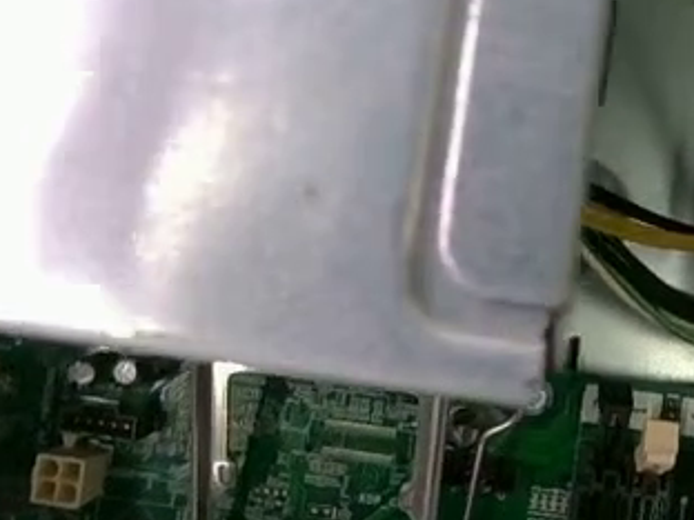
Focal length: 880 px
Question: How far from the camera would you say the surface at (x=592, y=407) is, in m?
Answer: 0.179 m

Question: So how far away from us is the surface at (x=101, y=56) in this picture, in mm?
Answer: 46 mm

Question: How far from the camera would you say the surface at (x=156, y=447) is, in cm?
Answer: 19.1 cm

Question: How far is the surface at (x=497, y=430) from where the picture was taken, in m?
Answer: 0.177 m

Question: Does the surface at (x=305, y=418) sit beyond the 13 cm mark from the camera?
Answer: yes

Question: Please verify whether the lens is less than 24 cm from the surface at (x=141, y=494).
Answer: yes

